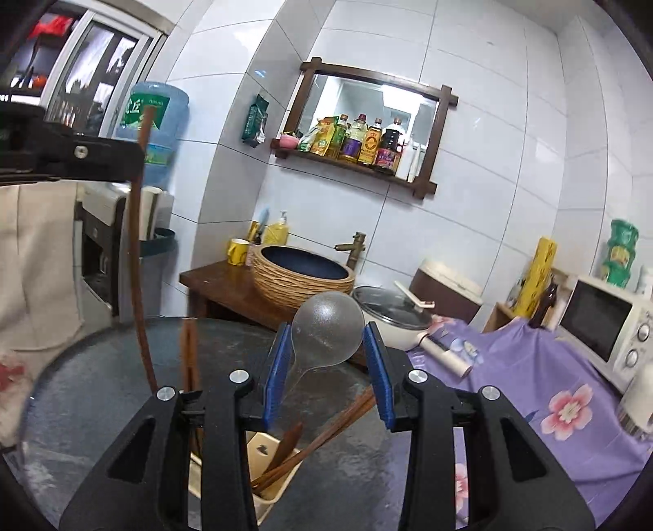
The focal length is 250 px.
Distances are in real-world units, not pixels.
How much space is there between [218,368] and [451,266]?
1002mm

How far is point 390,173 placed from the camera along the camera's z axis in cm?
94.0

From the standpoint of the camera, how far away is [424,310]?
80.1cm

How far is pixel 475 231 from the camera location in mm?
988

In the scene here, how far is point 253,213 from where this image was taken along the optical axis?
1.198 m

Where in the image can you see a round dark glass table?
(102, 380)

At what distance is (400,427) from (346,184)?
1101mm

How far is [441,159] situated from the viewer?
0.969 metres

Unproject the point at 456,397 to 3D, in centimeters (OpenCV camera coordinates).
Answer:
(4.2, 4.3, 6.5)

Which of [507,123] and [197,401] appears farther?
[507,123]

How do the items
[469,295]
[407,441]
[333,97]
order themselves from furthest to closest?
[333,97], [469,295], [407,441]

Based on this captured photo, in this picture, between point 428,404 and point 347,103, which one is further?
point 347,103

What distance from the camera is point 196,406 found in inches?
2.53

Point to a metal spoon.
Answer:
[327,329]

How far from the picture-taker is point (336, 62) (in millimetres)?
976

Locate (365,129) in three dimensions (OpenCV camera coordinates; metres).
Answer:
(0.165, -0.573, 0.959)

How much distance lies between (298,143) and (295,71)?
42.7cm

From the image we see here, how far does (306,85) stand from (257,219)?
723mm

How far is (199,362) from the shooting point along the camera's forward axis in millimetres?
454
